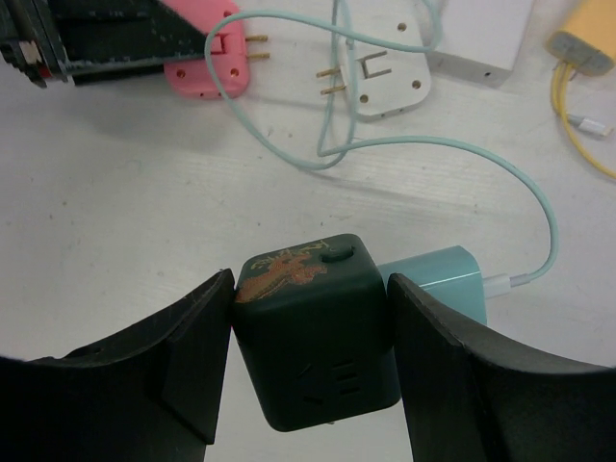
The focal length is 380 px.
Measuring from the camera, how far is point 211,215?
0.282 metres

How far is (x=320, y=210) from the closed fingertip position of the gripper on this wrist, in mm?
131

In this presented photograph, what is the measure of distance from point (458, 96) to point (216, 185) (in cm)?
18.5

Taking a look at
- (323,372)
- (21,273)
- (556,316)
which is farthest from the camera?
(21,273)

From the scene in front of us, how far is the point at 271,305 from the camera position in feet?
0.421

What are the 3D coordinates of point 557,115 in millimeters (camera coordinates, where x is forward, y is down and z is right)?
(258, -83, 167)

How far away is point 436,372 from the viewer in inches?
3.54

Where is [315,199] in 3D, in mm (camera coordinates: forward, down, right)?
(275, -27, 0)

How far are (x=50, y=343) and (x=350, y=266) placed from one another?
0.929 ft

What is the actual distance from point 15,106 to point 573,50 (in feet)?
1.323

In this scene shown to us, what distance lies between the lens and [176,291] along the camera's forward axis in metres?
0.286

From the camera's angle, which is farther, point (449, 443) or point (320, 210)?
point (320, 210)

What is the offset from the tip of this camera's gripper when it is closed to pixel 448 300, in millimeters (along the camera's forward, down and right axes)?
(3, 8, 55)

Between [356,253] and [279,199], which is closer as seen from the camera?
[356,253]

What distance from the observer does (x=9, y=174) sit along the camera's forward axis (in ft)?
0.968

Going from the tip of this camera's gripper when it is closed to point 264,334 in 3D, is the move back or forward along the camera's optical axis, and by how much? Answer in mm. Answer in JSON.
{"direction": "back", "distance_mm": 20}

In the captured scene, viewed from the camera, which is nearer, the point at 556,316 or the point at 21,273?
the point at 556,316

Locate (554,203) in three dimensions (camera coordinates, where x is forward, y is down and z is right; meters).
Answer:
(0.260, -0.023, 0.166)

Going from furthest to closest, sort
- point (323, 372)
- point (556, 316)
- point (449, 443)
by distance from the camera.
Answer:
point (556, 316) → point (323, 372) → point (449, 443)

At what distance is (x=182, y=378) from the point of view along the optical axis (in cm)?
8.9

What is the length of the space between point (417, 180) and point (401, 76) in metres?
0.071

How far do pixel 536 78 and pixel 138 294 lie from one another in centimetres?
32.8

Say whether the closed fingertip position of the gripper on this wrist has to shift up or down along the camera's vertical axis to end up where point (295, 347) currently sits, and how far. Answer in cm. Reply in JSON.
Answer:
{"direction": "down", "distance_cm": 2.1}

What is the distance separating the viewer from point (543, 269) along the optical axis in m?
0.258

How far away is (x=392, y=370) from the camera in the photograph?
13.9 centimetres

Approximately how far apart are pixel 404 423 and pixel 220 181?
0.223m

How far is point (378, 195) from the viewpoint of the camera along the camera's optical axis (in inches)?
10.65
